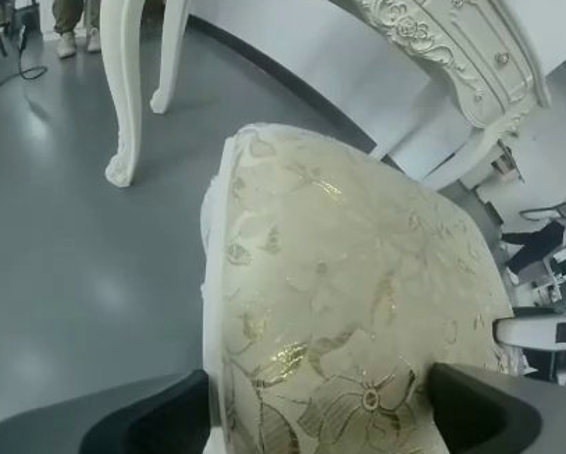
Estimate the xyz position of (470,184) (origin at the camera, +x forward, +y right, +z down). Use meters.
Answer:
(2.365, 2.658, -0.758)

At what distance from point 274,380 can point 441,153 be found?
1.241 m

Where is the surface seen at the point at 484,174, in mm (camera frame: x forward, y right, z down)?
(2205, 2785, -907)

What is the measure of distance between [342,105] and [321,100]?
5.32 inches

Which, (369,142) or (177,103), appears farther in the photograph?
(369,142)

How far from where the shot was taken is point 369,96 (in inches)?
40.45

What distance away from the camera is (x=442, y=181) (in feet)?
2.033

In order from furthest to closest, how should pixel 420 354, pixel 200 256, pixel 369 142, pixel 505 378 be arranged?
1. pixel 369 142
2. pixel 200 256
3. pixel 420 354
4. pixel 505 378

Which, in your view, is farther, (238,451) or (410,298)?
(410,298)

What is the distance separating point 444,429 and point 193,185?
2.287 feet

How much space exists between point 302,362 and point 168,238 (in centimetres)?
51.2

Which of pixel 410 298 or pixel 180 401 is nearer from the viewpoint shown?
pixel 180 401

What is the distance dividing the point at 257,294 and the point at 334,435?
0.077 meters

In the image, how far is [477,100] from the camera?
14.08 inches

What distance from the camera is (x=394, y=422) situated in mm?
69

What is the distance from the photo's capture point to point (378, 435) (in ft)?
0.216

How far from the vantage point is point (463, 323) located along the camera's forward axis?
10.2 cm

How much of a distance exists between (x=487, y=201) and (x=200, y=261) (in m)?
3.982

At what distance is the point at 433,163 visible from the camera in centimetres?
94.8

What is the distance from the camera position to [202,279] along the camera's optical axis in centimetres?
47.1

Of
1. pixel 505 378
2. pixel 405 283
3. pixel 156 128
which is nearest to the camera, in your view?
pixel 505 378

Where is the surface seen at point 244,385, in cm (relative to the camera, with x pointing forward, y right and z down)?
(7.4, -1.9, 6.6)

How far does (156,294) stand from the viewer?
16.45 inches
